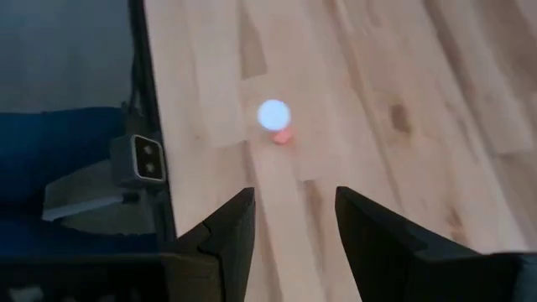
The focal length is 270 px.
> How wide is the white cap, so I know how far to open the claw, in inches?
1.1 inches
> If I'm looking through this camera, how far away is the white cap, in inches?
8.9 inches
